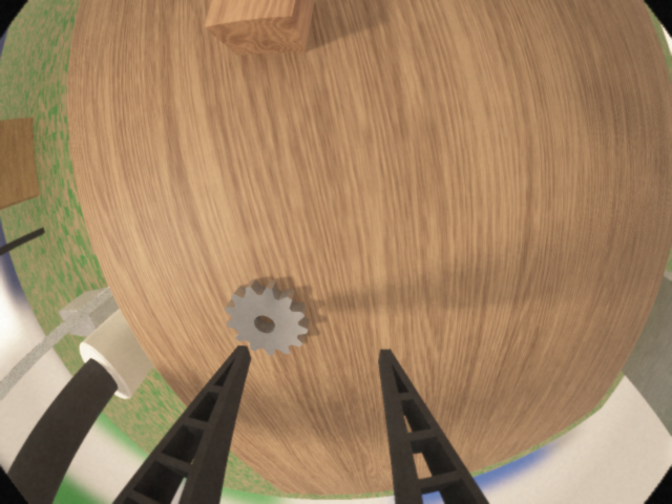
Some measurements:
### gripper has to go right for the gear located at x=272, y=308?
nope

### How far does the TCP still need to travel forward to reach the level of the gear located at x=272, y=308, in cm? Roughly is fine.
3 cm

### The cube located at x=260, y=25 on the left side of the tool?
yep

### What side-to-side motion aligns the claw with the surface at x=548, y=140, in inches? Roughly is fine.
right by 6 in

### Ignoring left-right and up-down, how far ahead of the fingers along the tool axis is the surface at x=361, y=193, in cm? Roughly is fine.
4 cm

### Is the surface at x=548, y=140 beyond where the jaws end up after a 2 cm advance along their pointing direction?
yep

